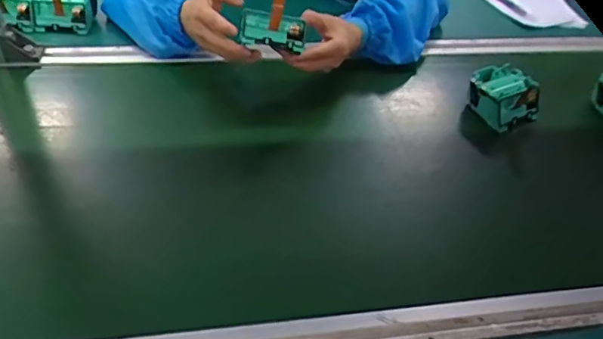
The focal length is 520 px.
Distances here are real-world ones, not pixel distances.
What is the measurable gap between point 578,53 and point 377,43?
0.331 m

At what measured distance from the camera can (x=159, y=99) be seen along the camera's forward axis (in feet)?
2.194

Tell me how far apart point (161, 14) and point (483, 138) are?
1.430 feet

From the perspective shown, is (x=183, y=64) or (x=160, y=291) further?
(x=183, y=64)

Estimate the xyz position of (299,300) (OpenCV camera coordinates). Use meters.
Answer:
(-0.002, 0.163, 0.643)

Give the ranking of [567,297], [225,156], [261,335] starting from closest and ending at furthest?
[261,335]
[567,297]
[225,156]

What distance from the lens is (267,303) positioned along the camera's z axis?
629 millimetres

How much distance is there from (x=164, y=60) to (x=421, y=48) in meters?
0.355

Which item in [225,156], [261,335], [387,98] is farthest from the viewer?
[387,98]

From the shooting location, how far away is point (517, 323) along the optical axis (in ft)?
1.432

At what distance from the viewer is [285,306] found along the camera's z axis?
25.15 inches

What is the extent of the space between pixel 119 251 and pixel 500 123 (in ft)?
1.557

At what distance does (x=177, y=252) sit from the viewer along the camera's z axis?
0.593m

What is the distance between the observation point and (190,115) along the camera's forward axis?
0.650 meters

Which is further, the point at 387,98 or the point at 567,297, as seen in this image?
the point at 387,98

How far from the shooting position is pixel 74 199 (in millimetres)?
570

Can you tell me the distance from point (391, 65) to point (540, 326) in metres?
0.385

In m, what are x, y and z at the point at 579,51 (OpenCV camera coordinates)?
(0.422, -0.179, 0.782)

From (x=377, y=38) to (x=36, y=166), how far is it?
0.444m

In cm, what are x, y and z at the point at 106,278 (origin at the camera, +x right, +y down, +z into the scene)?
(-22.3, 12.4, 58.8)

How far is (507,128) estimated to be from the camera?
2.057 ft

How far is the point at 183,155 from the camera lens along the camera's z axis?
22.66 inches

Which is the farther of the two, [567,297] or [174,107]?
[174,107]
